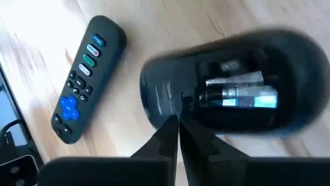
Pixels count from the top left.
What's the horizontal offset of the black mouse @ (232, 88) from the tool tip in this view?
My estimate is 0.028 meters to the right.

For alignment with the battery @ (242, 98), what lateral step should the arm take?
0.033 meters to the right.

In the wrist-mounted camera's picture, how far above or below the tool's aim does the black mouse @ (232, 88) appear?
0.025 meters up.

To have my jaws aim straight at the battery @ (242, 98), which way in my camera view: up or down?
Up, in the camera frame.

